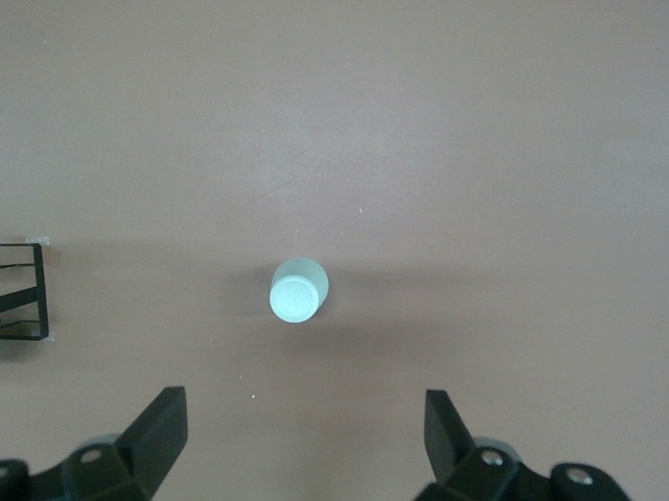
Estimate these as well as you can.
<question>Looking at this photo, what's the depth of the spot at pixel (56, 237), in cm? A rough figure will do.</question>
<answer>54 cm</answer>
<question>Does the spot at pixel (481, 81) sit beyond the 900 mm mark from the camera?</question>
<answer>No</answer>
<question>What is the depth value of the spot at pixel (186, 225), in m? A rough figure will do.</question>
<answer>0.54 m</answer>
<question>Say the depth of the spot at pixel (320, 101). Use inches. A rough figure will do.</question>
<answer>20 in</answer>
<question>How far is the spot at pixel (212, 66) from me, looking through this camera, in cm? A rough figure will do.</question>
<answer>51 cm</answer>
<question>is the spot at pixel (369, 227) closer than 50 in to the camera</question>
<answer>Yes</answer>
